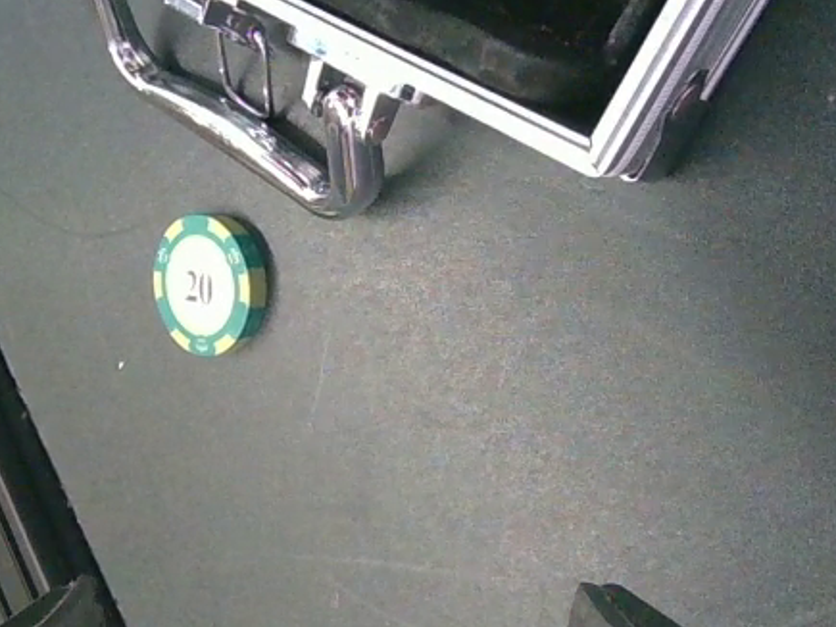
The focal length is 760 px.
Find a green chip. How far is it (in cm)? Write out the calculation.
Location: (212, 285)
Edges: (210, 214), (210, 356)
Size in the image = 356 − 214 = 142 px
Physical size ≈ 3.9 cm
Distance from the camera = focal length × physical size / size in the image = 760 × 3.9 / 142 = 20.9 cm
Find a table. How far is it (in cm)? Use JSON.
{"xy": [573, 437], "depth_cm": 15.3}
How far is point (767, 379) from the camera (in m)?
0.129
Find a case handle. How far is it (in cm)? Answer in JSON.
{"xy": [235, 110], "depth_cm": 19.5}
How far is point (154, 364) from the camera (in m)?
0.239
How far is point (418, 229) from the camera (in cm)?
17.0
